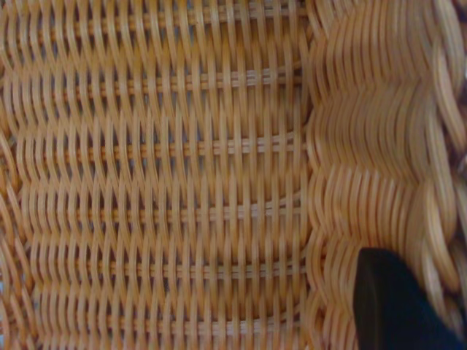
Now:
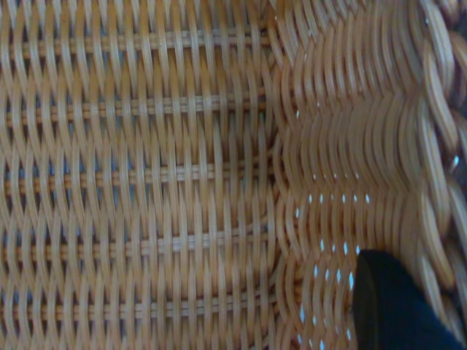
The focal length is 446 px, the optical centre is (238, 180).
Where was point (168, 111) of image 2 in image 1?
out of view
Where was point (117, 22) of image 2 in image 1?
out of view
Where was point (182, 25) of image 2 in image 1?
out of view
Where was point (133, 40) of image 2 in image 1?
out of view
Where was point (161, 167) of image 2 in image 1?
out of view
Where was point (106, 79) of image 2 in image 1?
out of view
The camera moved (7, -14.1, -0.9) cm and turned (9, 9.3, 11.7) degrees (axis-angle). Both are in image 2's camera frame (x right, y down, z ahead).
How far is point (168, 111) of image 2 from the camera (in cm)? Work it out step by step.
Match in image 1: out of view, so can't triangulate
Depth by eye ≈ 16.0 cm
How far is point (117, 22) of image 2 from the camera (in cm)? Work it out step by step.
Match in image 1: out of view, so can't triangulate
Depth by eye ≈ 16.0 cm
